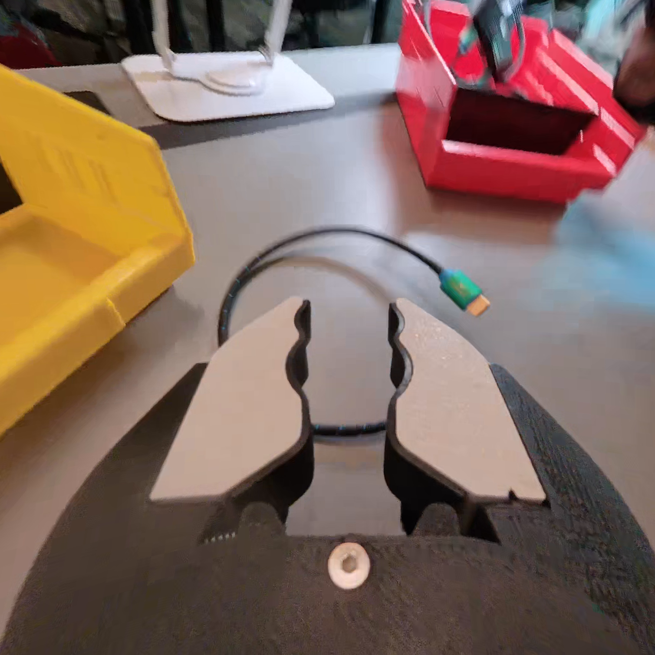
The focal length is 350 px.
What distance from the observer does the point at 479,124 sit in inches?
15.08

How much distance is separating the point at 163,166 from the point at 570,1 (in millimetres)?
4469

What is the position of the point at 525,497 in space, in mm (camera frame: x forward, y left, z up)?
(61, -36, -30)

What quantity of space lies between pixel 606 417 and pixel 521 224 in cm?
21.7

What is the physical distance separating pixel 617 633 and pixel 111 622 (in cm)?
6.4

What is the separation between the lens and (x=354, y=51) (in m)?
0.598

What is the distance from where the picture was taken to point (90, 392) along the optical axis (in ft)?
0.698

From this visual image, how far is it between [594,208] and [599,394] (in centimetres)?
27.7

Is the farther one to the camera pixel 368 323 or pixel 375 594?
pixel 368 323

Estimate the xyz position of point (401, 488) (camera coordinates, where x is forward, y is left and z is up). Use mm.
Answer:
(74, -16, -34)

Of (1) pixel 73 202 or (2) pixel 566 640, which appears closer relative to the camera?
(2) pixel 566 640

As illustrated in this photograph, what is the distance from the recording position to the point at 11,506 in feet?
0.584

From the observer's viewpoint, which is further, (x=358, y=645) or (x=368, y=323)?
(x=368, y=323)

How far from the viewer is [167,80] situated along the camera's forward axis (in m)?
0.435

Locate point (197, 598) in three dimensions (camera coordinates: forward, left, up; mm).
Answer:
(48, 17, -36)

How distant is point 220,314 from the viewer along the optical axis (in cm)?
25.0

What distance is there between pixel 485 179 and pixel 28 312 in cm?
40.0

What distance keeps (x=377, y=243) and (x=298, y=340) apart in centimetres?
23.6

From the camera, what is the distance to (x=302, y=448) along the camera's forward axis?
72 mm

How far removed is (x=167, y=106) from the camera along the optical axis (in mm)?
400

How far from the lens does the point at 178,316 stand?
0.817 ft
